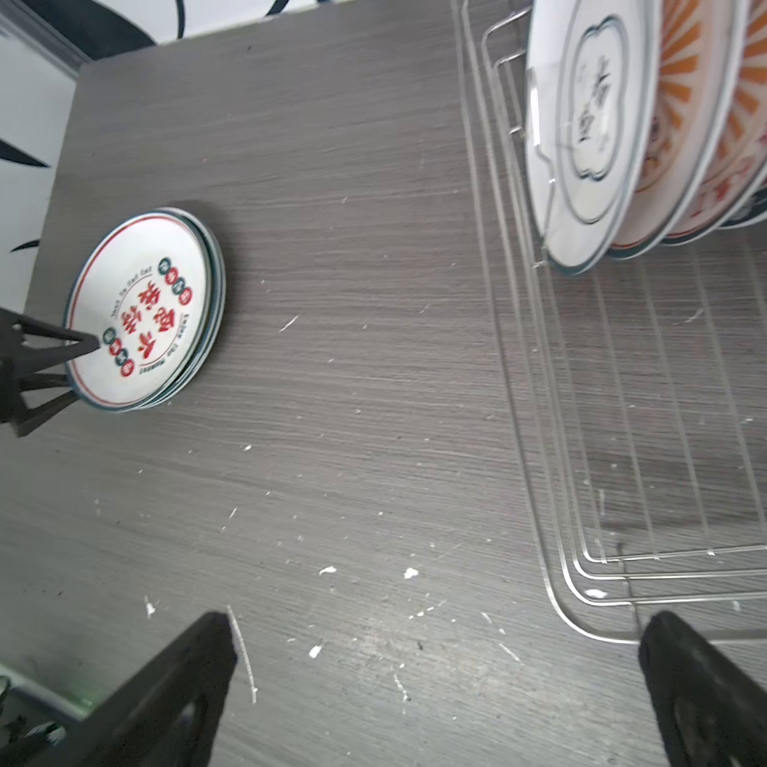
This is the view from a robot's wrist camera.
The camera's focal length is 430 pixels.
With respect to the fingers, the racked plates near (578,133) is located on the right.
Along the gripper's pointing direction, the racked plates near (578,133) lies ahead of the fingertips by 23.7cm.
